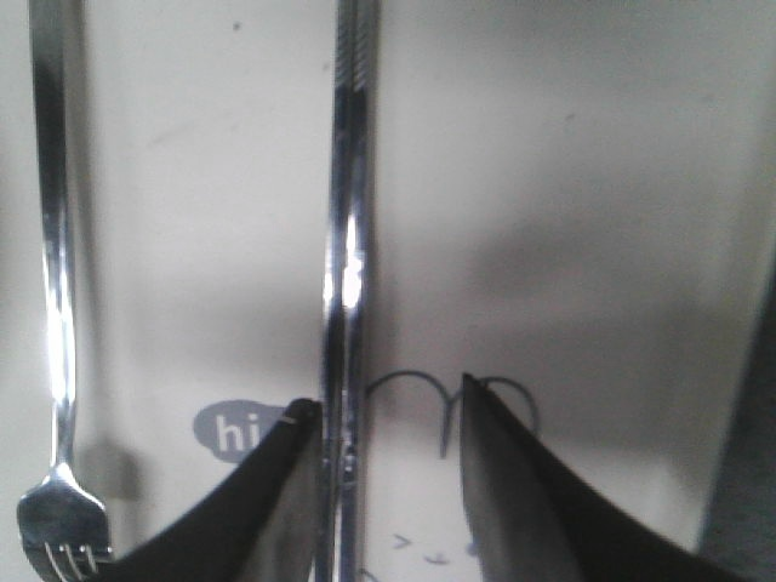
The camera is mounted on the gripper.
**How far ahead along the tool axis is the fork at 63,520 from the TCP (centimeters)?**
That'd be 1.9 cm.

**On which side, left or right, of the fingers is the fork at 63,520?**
The fork at 63,520? left.

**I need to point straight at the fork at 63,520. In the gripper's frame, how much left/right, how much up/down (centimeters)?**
It's 8.2 cm to the left and 3.7 cm down in the gripper's frame.

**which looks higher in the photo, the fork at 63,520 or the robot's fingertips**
In the photo, the robot's fingertips appear higher than the fork at 63,520.

